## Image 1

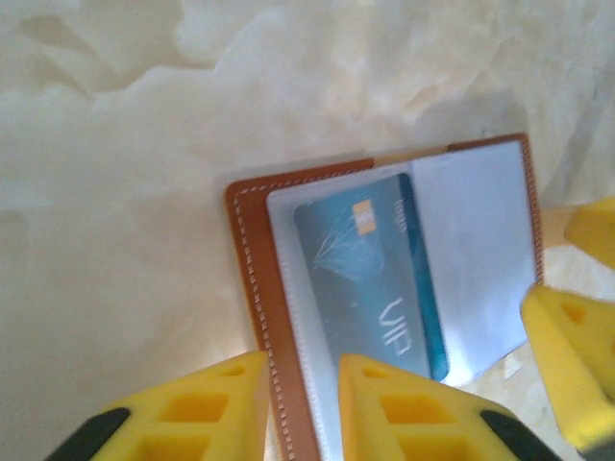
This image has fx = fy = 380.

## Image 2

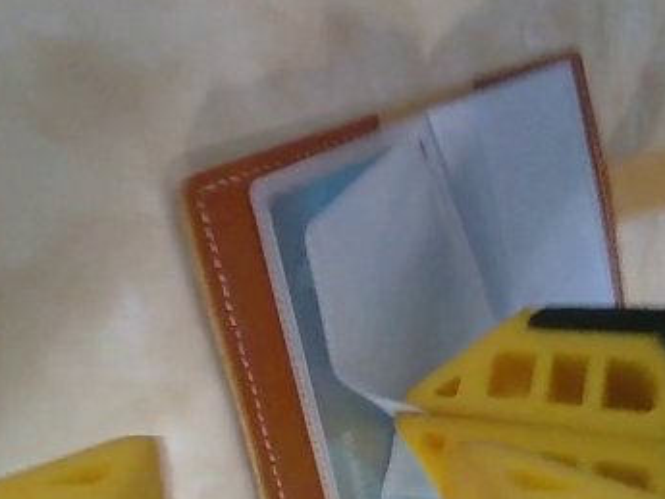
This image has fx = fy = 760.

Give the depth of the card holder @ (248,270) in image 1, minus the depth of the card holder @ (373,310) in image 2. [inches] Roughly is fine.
-2 inches
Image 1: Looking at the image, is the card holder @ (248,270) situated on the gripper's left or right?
left
